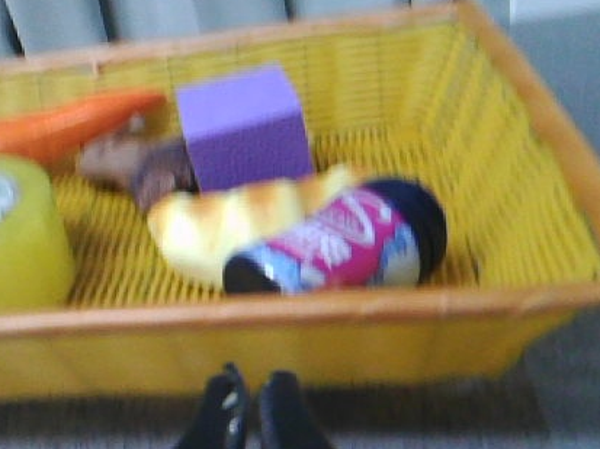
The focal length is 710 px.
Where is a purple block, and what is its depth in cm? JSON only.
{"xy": [243, 125], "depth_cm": 34.3}
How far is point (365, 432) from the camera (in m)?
0.255
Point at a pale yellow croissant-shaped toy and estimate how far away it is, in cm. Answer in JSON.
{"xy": [198, 230], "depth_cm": 31.4}
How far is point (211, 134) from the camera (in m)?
0.342
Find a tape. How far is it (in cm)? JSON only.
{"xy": [0, 227], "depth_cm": 30.5}
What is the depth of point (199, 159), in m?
0.347
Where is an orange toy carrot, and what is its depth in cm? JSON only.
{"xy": [45, 135], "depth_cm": 42.9}
